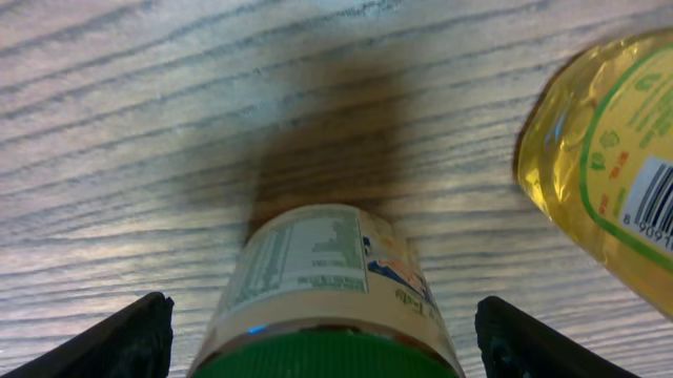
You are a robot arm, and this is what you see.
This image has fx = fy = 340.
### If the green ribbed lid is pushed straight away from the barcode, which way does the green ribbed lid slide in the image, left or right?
Left.

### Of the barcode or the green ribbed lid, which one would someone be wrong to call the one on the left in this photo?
The barcode.

